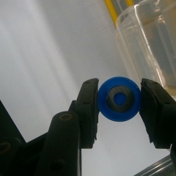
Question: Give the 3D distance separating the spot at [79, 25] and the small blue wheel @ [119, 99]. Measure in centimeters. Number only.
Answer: 33.4

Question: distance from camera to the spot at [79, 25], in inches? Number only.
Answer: 15.1

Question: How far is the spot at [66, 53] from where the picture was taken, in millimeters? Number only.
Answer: 389

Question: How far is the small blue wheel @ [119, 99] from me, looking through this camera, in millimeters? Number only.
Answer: 89

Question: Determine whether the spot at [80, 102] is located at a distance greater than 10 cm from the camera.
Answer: no

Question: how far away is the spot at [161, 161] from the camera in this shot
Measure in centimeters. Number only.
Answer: 44.8

